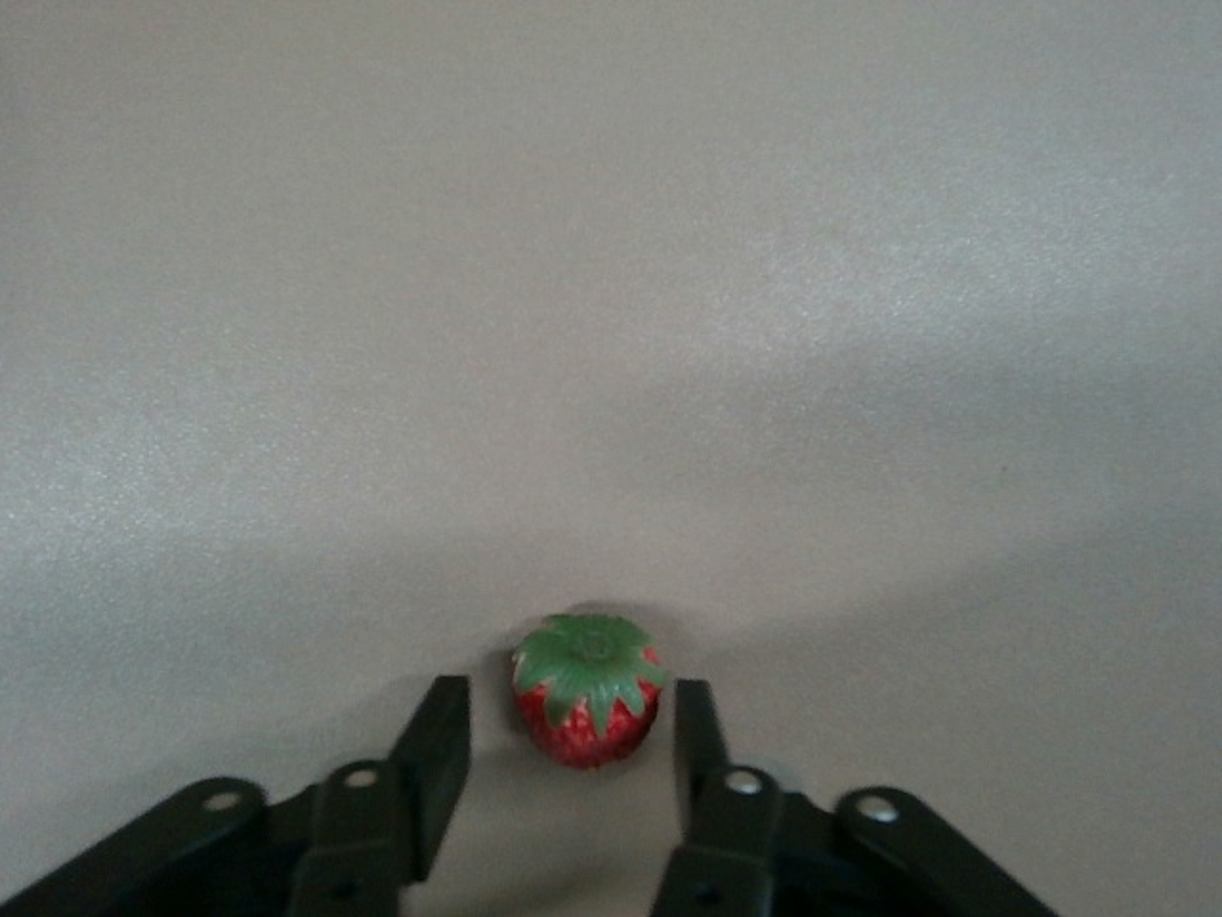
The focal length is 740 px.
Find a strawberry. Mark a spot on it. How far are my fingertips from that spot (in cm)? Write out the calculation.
Where the fingertips would meet: pixel (570, 746), depth ≈ 16.4 cm
Strawberry: pixel (587, 669), depth ≈ 14.7 cm
Forward = object depth - fingertip depth = 14.7 - 16.4 = -1.7 cm
Right of the fingertips ≈ 0.4 cm
Down from the fingertips ≈ -2.2 cm
Total distance = √(forward² + right² + down²) = √((-1.7)² + 0.4² + (-2.2)²) = 2.8 cm
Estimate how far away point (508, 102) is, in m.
0.168
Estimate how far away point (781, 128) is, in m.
0.171
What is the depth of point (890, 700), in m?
0.173
